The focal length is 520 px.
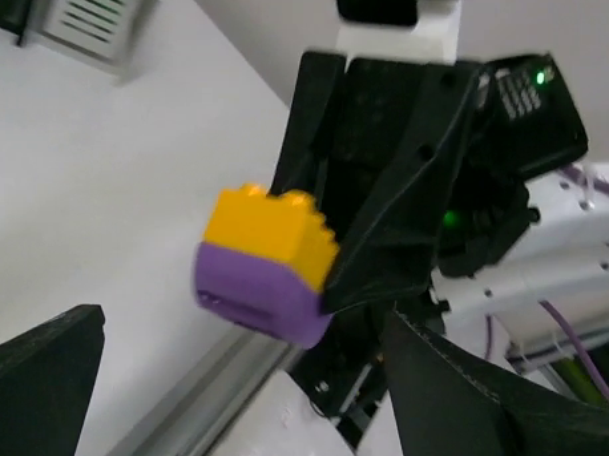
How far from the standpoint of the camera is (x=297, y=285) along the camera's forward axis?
0.533ft

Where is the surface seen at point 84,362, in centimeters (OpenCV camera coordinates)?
(-5.7, 3.5, 12.9)

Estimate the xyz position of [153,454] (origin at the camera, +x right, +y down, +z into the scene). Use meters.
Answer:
(-0.129, 0.194, 0.427)

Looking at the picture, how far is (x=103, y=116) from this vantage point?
57.4 cm

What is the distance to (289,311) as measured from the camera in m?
0.163

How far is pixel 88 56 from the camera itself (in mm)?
589

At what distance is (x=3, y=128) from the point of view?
488 mm

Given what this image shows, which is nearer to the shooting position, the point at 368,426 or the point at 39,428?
the point at 39,428

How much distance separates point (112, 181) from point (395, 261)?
411 millimetres

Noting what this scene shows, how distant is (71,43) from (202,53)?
212 millimetres

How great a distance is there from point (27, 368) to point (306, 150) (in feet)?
0.528

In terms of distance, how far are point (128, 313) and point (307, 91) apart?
0.312 m

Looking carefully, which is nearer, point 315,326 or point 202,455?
point 315,326

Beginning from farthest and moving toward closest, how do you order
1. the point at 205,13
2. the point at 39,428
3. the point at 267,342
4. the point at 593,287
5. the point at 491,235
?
the point at 205,13 → the point at 267,342 → the point at 593,287 → the point at 491,235 → the point at 39,428

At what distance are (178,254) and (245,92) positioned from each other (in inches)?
12.48

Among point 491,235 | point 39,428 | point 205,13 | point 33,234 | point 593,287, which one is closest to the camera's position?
point 39,428

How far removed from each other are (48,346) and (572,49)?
2.293 ft

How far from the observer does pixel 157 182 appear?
1.883 ft

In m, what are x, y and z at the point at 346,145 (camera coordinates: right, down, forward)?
(0.019, -0.038, 0.247)

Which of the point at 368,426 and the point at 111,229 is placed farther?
the point at 368,426

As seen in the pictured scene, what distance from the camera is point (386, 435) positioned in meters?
0.601

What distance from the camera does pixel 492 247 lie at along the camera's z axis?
1.190ft

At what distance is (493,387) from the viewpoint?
9.0 centimetres
